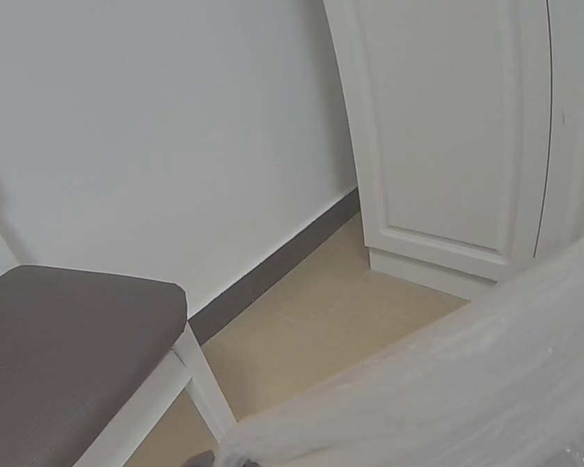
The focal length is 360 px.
Say which is nearer to the lens: the point at (42, 308) or the point at (70, 86).
The point at (42, 308).
Based on this photo, what's the distance between the point at (42, 308) and the point at (114, 73) in cm?
Roughly 46.6 cm.
Camera-to-point at (499, 137) range in cm?
59.4 cm.
How far back from the lens is the point at (141, 340) in cm?
Roughly 25.1 cm from the viewpoint.
Are the camera and the point at (114, 73) less than 100 cm apart?
Yes
Compared to the point at (10, 150), how much farther from the lens is the point at (435, 67) in cm?
Around 14.3 cm, I think.
How far is the point at (70, 86) located from the point at (435, 67) in cm?
Somewhere around 63.1 cm.
